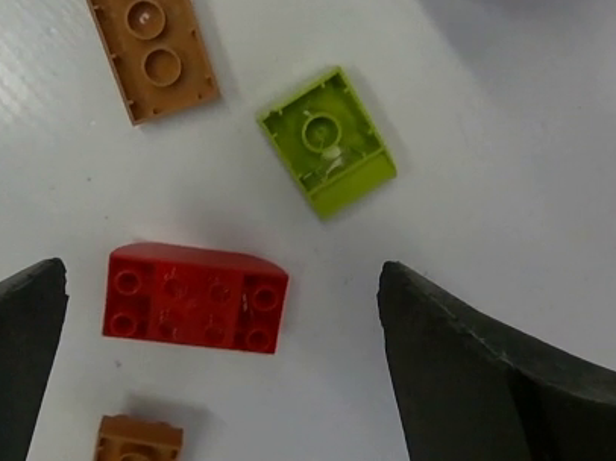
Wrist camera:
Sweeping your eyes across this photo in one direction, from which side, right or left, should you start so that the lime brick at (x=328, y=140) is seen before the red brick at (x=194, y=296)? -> right
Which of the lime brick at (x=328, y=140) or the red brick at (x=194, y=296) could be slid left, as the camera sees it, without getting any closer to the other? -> the red brick
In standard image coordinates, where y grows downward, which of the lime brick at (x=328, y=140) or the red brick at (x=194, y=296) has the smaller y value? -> the lime brick
